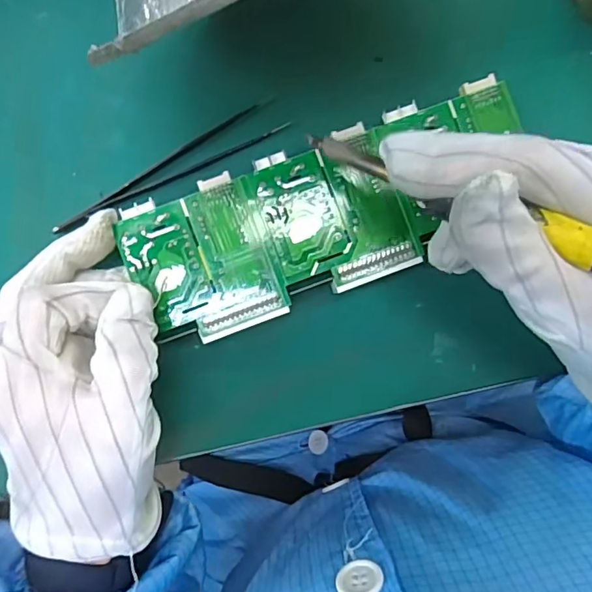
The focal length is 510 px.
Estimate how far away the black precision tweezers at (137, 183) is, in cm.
26.0
